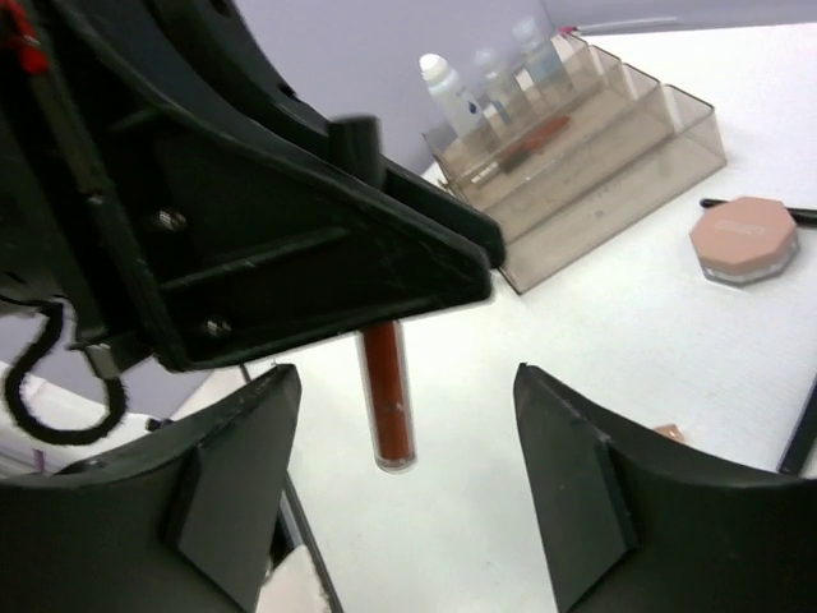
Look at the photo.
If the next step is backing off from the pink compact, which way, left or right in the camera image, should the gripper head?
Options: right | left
left
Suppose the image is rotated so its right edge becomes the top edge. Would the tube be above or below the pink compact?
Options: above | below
below
